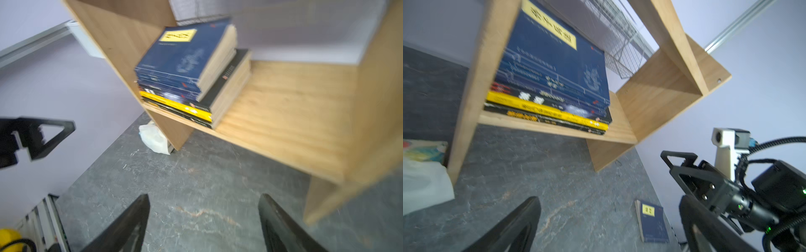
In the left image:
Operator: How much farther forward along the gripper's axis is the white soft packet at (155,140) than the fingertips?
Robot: About 0.343 meters.
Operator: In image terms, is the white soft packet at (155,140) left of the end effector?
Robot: Yes.
